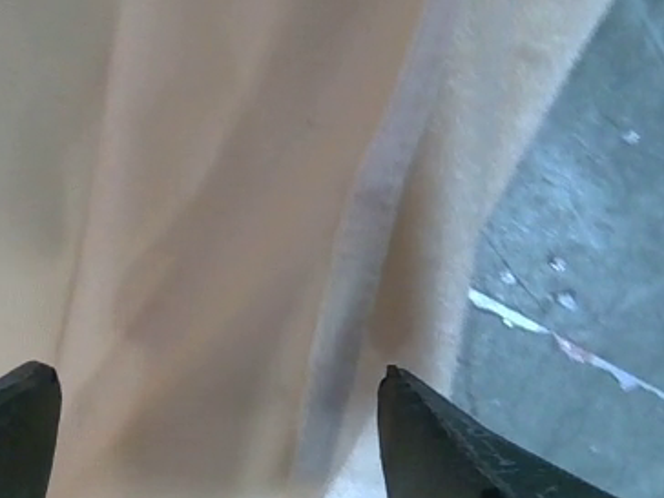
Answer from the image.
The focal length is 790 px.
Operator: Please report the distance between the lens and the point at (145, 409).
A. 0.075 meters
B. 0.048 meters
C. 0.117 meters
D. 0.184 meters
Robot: D
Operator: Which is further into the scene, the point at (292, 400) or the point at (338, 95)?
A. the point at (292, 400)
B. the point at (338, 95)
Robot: A
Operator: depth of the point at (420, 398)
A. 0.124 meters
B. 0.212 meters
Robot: A
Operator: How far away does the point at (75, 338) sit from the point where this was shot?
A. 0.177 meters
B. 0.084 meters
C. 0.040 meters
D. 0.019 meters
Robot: A
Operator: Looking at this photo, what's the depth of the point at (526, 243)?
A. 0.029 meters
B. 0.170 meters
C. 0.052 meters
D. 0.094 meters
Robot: B
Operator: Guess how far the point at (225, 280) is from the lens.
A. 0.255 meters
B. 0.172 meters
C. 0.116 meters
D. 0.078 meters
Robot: B
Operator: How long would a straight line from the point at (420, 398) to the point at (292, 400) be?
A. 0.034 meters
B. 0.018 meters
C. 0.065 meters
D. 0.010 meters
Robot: C
